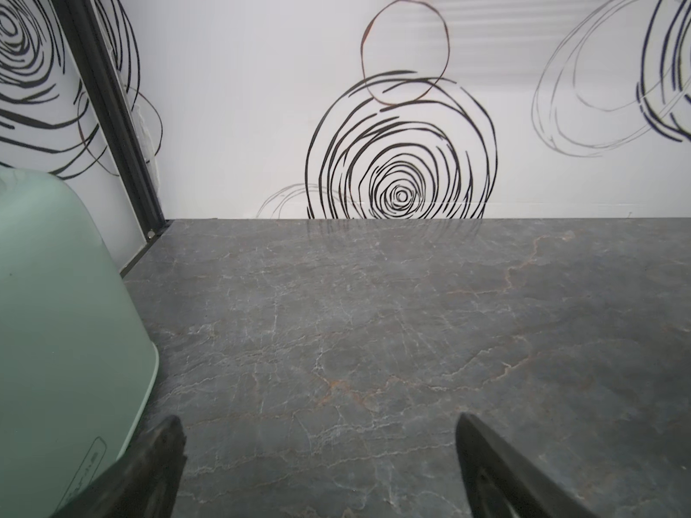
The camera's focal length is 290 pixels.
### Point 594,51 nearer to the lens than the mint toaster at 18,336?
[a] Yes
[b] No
b

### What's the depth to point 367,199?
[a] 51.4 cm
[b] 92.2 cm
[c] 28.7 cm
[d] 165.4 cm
a

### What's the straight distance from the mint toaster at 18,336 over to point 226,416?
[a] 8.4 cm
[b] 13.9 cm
b

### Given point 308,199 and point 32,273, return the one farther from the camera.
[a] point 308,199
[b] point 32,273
a

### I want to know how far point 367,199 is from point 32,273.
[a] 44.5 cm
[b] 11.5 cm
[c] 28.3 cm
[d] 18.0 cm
a

